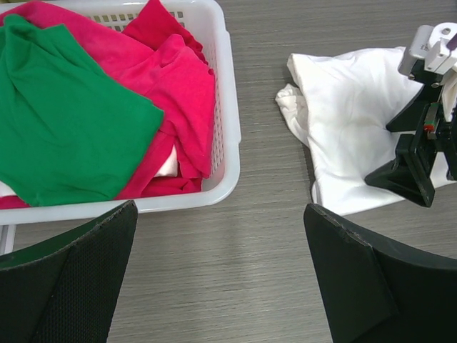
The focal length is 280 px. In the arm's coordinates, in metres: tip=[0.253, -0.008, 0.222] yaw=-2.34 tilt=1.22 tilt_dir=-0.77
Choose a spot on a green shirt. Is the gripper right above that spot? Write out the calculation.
Green shirt: pixel (76, 131)
Spot straight below the gripper: (223, 245)
Offset right in the image ~ -0.148 m
Offset up in the image ~ 0.101 m
Image right, in the arm's axes = (cos(yaw), sin(yaw)) = (cos(-2.34), sin(-2.34)) = (-0.696, -0.718)
Image up, in the arm's axes = (-sin(yaw), cos(yaw)) = (0.718, -0.696)
Move = offset right * image right + offset up * image up = -0.148 * (-0.696, -0.718) + 0.101 * (0.718, -0.696) = (0.176, 0.036) m
Goal = tip + move = (0.253, -0.008) + (0.176, 0.036) = (0.429, 0.028) m
Distance to move = sqrt(0.176**2 + 0.036**2) = 0.180 m
Lined up (within 0.02 m)? 0.180 >= 0.02, so no
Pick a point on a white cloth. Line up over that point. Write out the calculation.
White cloth: pixel (353, 93)
Spot straight below the gripper: (223, 245)
Offset right in the image ~ 0.174 m
Offset up in the image ~ 0.195 m
Image right, in the arm's axes = (cos(yaw), sin(yaw)) = (cos(-2.34), sin(-2.34)) = (-0.696, -0.718)
Image up, in the arm's axes = (-sin(yaw), cos(yaw)) = (0.718, -0.696)
Move = offset right * image right + offset up * image up = 0.174 * (-0.696, -0.718) + 0.195 * (0.718, -0.696) = (0.019, -0.261) m
Goal = tip + move = (0.253, -0.008) + (0.019, -0.261) = (0.272, -0.269) m
Distance to move = sqrt(0.019**2 + (-0.261)**2) = 0.262 m
Lined up already (within 0.02 m)? 0.262 >= 0.02, so no
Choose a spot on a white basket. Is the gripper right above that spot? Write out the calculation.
White basket: pixel (202, 16)
Spot straight below the gripper: (223, 245)
Offset right in the image ~ -0.027 m
Offset up in the image ~ 0.268 m
Image right, in the arm's axes = (cos(yaw), sin(yaw)) = (cos(-2.34), sin(-2.34)) = (-0.696, -0.718)
Image up, in the arm's axes = (-sin(yaw), cos(yaw)) = (0.718, -0.696)
Move = offset right * image right + offset up * image up = -0.027 * (-0.696, -0.718) + 0.268 * (0.718, -0.696) = (0.211, -0.167) m
Goal = tip + move = (0.253, -0.008) + (0.211, -0.167) = (0.464, -0.175) m
Distance to move = sqrt(0.211**2 + (-0.167)**2) = 0.269 m
Lined up (within 0.02 m)? 0.269 >= 0.02, so no
